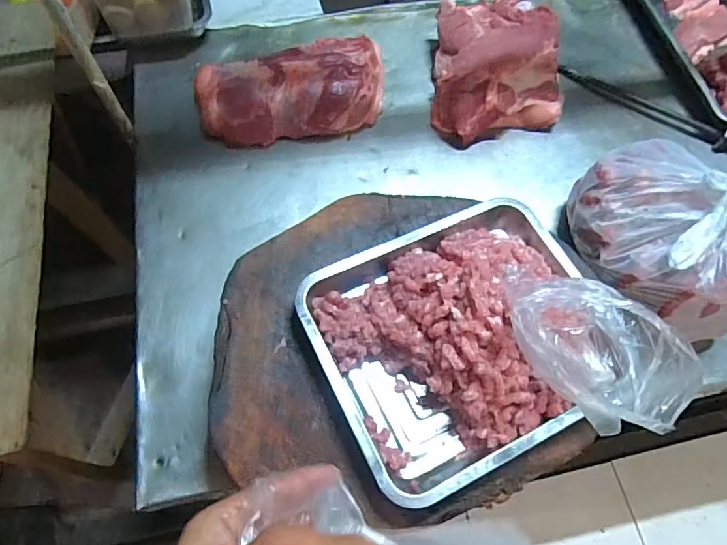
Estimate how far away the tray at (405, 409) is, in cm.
50.0
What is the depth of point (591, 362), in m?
0.399
